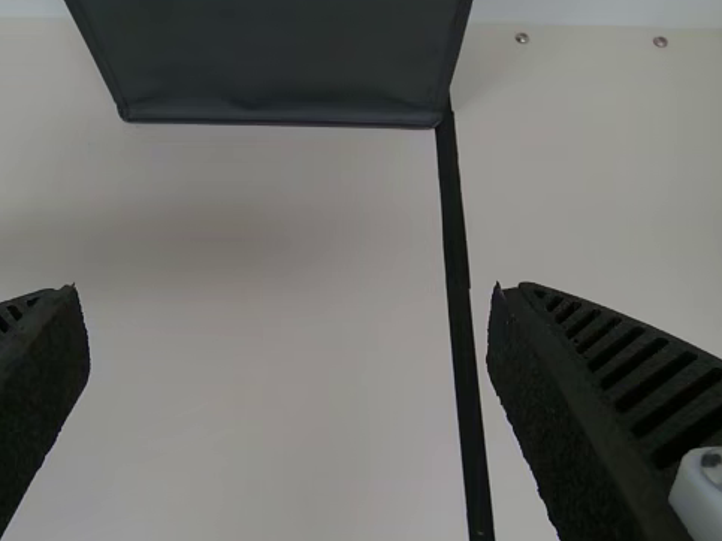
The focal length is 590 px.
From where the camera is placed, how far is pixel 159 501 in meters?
0.397

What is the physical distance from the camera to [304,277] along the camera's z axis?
0.475m

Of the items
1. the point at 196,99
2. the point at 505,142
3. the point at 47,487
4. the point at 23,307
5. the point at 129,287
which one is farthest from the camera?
the point at 505,142

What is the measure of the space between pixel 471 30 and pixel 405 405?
390 millimetres

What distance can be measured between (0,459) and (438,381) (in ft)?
1.275

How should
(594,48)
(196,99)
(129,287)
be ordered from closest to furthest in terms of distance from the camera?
1. (129,287)
2. (196,99)
3. (594,48)

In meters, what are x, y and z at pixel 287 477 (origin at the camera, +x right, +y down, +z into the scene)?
(-0.052, 0.145, 0.412)

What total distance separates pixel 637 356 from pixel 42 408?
3.65 inches

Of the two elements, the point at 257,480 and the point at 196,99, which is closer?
the point at 257,480

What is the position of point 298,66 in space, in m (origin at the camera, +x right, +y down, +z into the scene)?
(-0.052, -0.167, 0.477)

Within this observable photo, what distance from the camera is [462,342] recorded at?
1.517 feet

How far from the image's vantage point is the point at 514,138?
54.9cm

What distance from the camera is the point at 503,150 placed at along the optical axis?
542mm

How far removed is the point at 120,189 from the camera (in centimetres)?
49.6

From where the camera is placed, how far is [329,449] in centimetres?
42.2

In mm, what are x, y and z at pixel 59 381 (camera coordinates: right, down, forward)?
(-52, 19, 99)

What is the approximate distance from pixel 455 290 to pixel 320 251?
0.114m

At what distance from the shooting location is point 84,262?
18.31 inches

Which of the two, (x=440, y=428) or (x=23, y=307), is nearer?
(x=23, y=307)

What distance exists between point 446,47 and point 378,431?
0.300 m

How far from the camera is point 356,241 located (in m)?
0.492

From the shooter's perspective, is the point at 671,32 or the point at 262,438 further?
the point at 671,32

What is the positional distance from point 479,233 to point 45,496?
38.5 centimetres
